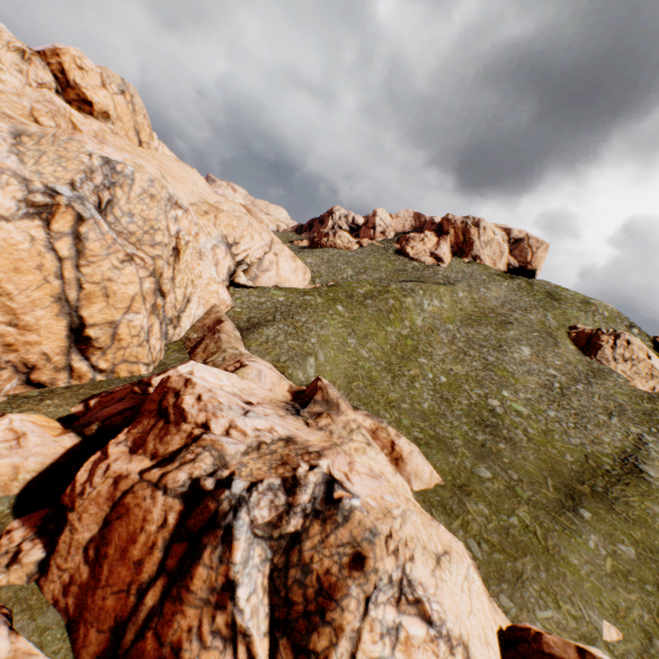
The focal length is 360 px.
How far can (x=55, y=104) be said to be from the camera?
3196cm

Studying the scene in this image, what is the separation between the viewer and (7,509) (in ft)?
49.1

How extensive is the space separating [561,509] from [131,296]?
106 ft

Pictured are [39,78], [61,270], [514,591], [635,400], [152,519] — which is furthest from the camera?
[635,400]

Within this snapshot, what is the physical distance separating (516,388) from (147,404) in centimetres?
3918

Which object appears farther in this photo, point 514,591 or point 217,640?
point 514,591

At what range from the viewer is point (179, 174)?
4072 cm

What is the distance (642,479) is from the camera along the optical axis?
28.7 m

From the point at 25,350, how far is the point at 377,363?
29.2 meters

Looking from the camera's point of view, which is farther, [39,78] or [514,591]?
[39,78]

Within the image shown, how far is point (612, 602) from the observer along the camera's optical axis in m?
18.5

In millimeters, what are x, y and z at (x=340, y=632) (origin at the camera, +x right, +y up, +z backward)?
(323, -8519, -10155)

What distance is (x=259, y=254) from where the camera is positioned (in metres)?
44.5

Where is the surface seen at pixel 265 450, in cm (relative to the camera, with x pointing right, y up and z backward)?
(-262, -492, -1478)

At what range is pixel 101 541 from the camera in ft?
41.7

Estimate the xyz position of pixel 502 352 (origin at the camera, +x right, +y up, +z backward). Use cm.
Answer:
(2381, -306, -4914)

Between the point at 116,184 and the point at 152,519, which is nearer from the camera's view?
the point at 152,519

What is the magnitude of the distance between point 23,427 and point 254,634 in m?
15.4

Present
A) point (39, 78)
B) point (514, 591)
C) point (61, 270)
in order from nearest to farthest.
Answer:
point (514, 591) < point (61, 270) < point (39, 78)

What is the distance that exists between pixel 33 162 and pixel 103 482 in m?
18.4

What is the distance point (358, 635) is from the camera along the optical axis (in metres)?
10.2

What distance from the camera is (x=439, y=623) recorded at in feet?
35.9

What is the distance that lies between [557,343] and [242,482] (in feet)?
196
